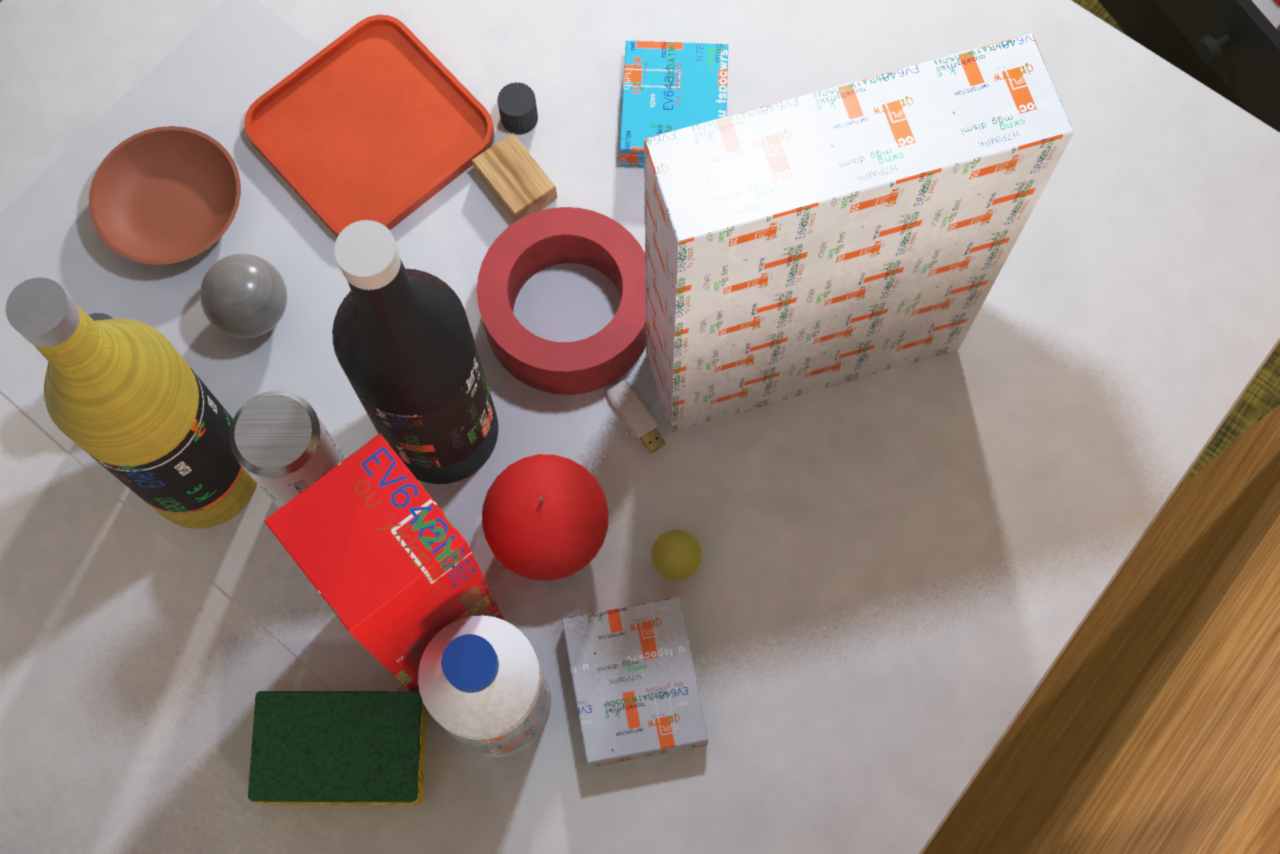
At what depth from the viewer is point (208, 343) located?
3.589 feet

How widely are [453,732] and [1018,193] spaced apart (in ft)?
1.406

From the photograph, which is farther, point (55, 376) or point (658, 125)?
point (658, 125)

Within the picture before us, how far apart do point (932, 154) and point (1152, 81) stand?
441 mm

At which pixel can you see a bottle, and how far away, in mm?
(485,686), 868 mm

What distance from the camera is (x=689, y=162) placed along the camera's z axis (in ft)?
2.578

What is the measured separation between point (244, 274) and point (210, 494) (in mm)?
149

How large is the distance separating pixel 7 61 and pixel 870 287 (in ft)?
2.174

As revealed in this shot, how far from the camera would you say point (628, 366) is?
42.45 inches

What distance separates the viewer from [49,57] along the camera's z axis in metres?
1.161

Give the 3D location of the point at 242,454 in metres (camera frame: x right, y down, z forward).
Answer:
(-0.230, 0.016, 0.931)

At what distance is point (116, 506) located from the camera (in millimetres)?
1061

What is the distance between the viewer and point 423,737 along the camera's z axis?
1.003m

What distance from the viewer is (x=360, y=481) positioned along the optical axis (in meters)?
0.827

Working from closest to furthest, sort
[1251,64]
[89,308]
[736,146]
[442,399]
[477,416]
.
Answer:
1. [736,146]
2. [442,399]
3. [477,416]
4. [89,308]
5. [1251,64]

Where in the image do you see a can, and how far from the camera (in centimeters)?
(282, 444), 93.2 centimeters

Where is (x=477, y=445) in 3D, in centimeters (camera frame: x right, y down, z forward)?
(-10.4, 1.2, 102.5)

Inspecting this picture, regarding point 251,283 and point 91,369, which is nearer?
point 91,369

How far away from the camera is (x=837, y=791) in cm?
100.3
